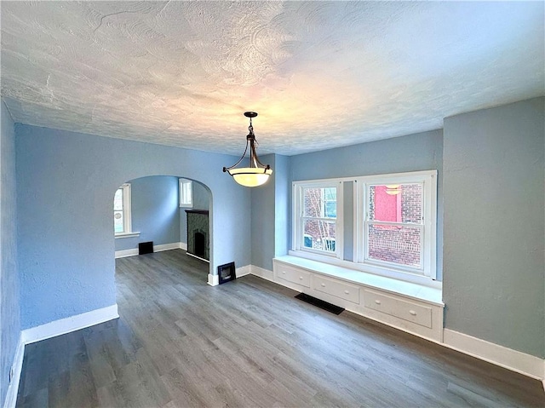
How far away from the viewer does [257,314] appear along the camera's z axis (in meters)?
3.31

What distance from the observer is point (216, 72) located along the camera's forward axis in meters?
1.54

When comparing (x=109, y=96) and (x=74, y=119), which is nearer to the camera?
(x=109, y=96)

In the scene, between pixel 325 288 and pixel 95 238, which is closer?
pixel 95 238

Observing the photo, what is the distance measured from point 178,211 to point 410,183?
682 cm

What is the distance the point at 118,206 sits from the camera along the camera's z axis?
667 cm

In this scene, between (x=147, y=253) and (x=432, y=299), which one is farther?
(x=147, y=253)

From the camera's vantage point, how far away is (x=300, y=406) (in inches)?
72.6

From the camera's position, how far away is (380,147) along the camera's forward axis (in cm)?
352

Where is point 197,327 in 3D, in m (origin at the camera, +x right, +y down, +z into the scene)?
(-0.96, 1.59, 3.00)

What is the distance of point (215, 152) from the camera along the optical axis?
14.0 ft

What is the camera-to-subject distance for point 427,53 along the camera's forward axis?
4.48 feet

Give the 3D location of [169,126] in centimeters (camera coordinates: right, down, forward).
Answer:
(-121, -92, 274)

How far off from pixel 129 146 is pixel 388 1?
352 cm

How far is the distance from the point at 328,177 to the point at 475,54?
281 cm

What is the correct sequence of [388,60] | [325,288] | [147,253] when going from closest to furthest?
[388,60]
[325,288]
[147,253]

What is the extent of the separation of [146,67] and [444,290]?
3.47m

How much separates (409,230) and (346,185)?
1168mm

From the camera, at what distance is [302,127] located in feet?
9.29

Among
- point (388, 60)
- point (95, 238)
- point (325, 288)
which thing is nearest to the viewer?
point (388, 60)

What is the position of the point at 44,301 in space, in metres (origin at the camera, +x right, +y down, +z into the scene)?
(-2.74, 1.17, 2.79)

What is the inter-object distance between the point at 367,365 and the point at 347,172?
8.82ft

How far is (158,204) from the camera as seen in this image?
24.0 ft
